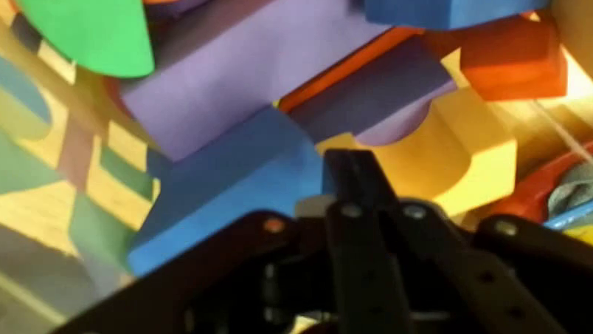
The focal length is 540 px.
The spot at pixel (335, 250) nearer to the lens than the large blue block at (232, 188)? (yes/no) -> Yes.
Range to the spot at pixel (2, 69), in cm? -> 18.6 centimeters.
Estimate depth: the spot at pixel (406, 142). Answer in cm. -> 25.2 centimeters.
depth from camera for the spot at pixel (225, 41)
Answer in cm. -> 20.8 centimeters.
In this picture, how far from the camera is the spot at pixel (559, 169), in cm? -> 38.6 centimeters.
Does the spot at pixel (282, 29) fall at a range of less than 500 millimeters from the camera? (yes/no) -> Yes.
